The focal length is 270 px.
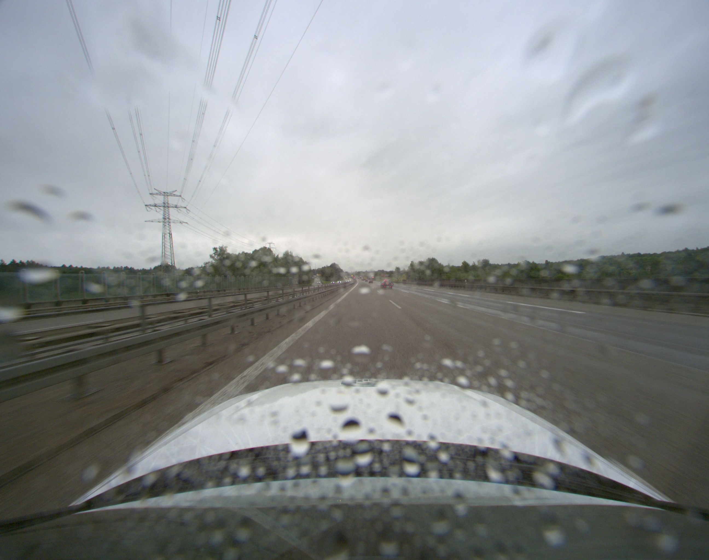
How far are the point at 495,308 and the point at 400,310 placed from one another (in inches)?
197

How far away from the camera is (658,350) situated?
5.55 m

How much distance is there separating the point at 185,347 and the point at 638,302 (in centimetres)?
2109

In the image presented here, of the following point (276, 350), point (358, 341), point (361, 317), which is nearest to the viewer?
point (276, 350)

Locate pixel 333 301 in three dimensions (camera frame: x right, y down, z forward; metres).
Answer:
(-1.95, 1.76, 20.16)

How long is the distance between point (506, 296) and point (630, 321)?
47.2ft

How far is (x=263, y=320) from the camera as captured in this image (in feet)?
33.3

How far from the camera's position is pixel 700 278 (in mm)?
12174

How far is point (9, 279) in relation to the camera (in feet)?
61.7

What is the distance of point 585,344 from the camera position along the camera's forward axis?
19.9ft

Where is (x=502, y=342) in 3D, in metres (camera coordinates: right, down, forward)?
(3.43, 1.53, 6.39)

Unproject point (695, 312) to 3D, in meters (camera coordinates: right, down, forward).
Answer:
(13.93, 1.40, 11.00)

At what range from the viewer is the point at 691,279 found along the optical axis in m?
12.5

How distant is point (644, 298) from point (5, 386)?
74.1ft

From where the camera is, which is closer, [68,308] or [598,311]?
[598,311]

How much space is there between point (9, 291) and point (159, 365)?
26.0 m

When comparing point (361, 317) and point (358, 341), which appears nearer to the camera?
point (358, 341)

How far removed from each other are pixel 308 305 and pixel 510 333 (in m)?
12.0

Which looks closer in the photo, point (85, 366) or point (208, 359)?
point (85, 366)

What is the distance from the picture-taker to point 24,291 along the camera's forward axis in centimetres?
1983

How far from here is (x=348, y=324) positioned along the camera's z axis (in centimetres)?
933

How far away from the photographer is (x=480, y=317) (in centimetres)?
1081

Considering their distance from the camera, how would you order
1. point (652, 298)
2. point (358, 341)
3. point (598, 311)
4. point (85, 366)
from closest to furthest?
point (85, 366) → point (358, 341) → point (598, 311) → point (652, 298)
